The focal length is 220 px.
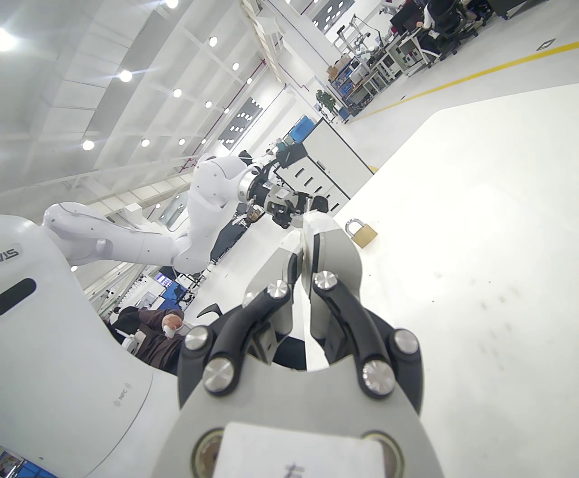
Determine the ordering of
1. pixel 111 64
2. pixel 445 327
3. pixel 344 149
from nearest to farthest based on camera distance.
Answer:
pixel 445 327 < pixel 344 149 < pixel 111 64

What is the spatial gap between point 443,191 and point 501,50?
324.0 centimetres

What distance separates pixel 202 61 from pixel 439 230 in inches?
235.74

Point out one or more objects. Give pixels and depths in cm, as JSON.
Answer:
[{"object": "padlock", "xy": [362, 233], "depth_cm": 44.2}]

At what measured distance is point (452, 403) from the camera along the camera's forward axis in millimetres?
171

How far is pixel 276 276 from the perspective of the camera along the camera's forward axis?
9.1 centimetres

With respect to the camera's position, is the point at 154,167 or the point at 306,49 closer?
the point at 306,49

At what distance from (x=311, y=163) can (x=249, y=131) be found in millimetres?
4206

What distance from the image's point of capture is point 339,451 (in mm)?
42

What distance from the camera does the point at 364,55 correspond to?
5.263 m

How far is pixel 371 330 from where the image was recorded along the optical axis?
0.221 feet

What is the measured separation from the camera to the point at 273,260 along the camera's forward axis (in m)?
0.097

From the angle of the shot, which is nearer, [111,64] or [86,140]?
[111,64]

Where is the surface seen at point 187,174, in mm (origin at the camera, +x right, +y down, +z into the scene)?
(-3234, -1677, 6544)

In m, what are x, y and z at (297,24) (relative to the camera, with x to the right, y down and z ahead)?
(0.102, -4.728, 4.736)

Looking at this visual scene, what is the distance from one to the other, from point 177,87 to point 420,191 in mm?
5746

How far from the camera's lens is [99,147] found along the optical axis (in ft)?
12.696

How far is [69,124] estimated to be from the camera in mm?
3060
